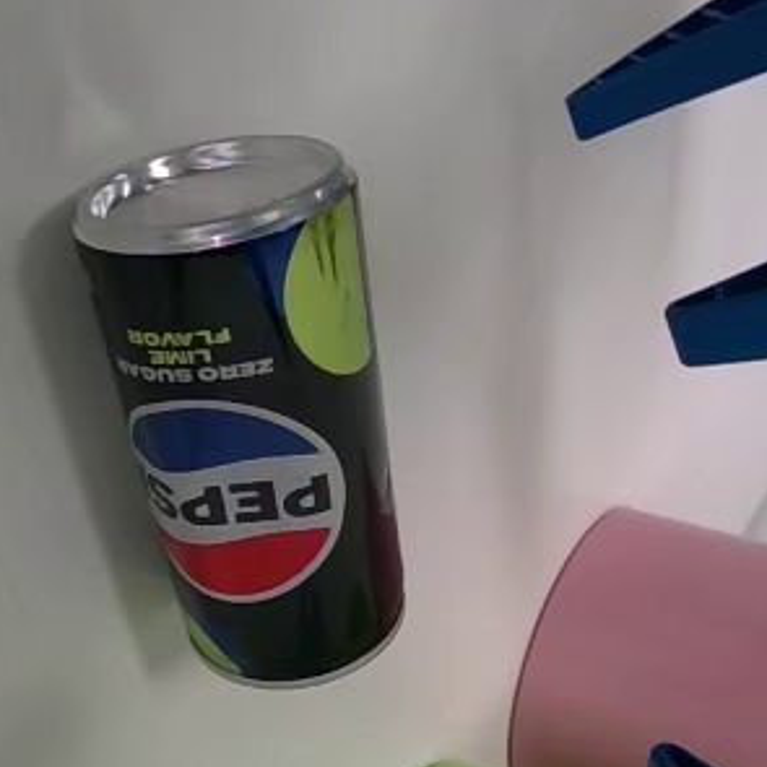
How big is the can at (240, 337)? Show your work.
Actual size ≈ 11.5 cm
Edges: (202, 143), (309, 681)
Size in pixels = √((309 − 202)² + (681 − 143)²) = 549 px
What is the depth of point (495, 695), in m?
0.426
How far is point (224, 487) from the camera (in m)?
0.192
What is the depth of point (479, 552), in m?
0.379
